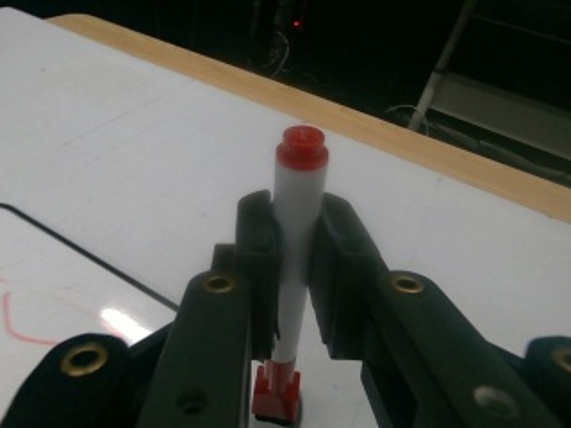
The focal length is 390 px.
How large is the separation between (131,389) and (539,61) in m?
1.499

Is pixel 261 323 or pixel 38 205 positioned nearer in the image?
pixel 261 323

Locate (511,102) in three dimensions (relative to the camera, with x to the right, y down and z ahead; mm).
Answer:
(742, -368, 1328)

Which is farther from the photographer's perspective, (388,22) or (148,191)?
(388,22)

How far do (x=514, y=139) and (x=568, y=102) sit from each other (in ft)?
0.587

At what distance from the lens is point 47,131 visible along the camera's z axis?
26.9cm

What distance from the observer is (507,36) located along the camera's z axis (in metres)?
1.239

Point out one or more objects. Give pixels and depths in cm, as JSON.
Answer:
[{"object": "red-capped white marker", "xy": [300, 222], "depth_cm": 8.9}]

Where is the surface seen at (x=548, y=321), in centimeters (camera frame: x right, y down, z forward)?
(14.2, 5.9, 21.9)

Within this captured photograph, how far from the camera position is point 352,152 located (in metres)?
0.319

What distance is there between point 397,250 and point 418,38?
1396 millimetres

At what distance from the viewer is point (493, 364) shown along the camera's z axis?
5.4 centimetres

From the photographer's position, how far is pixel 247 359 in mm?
56

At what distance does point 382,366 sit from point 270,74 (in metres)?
1.776

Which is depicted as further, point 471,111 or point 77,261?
point 471,111

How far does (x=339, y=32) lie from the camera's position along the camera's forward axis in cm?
159.7

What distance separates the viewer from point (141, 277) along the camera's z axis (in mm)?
191

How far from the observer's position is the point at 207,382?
49 mm
